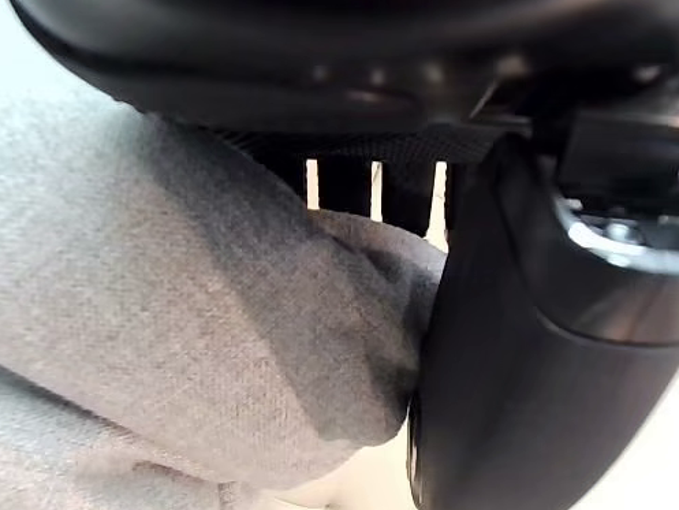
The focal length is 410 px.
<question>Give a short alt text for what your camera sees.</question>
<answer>Close-up of grey cloth beside smooth black plastic parts, with a bright background behind them.</answer>
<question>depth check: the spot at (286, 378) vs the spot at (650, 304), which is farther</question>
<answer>The spot at (286, 378)</answer>
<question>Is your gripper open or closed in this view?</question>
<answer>I can't tell from this view.</answer>
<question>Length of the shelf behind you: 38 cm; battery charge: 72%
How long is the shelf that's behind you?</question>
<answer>38 cm</answer>
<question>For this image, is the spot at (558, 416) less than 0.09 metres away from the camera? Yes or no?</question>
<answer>Yes</answer>
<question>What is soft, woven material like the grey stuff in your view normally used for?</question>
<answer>It is normally used for making things such as clothing, covers or upholstery.</answer>
